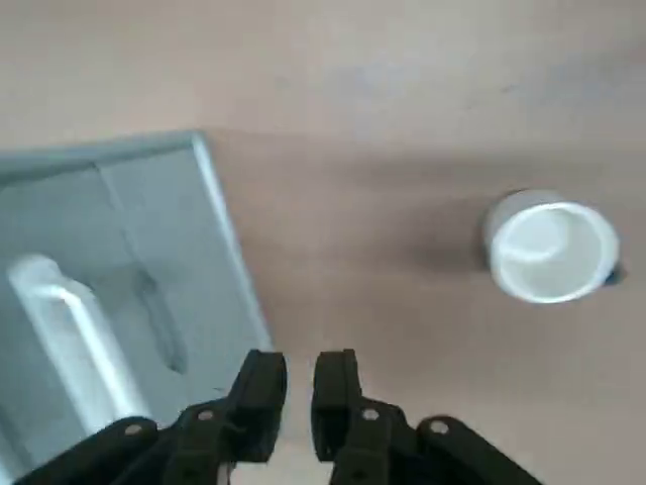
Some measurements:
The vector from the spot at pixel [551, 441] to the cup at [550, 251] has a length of 265 mm.
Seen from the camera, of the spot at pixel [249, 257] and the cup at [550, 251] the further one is the spot at pixel [249, 257].
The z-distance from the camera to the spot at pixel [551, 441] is 502 mm.
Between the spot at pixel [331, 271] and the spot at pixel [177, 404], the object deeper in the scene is the spot at pixel [331, 271].
